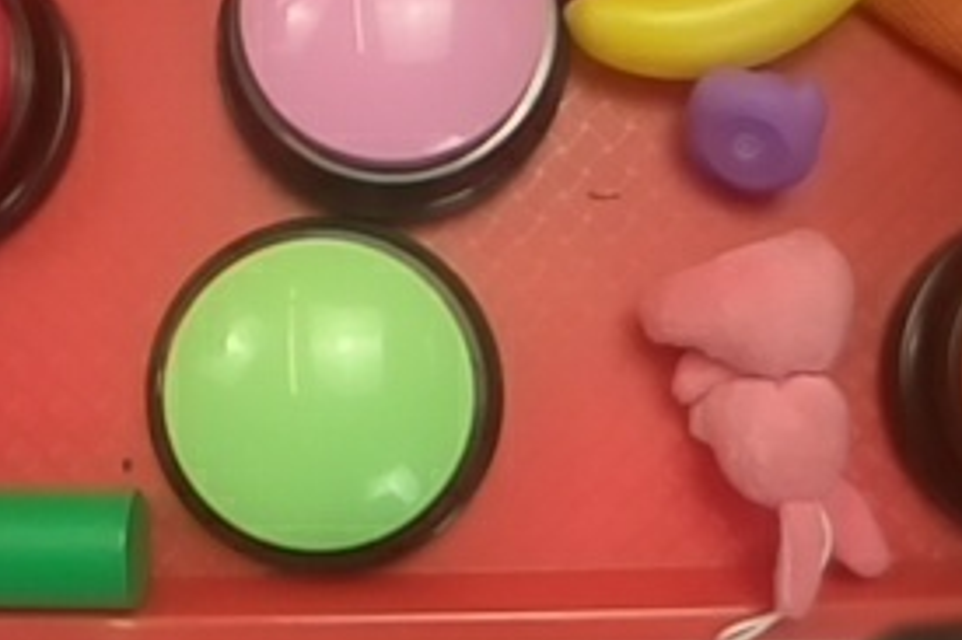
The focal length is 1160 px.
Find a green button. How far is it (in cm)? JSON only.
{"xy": [320, 393], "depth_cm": 25.9}
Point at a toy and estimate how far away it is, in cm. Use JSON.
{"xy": [774, 375], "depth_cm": 26.2}
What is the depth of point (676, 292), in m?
0.27
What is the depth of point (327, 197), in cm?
28.6
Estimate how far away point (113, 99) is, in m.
0.29
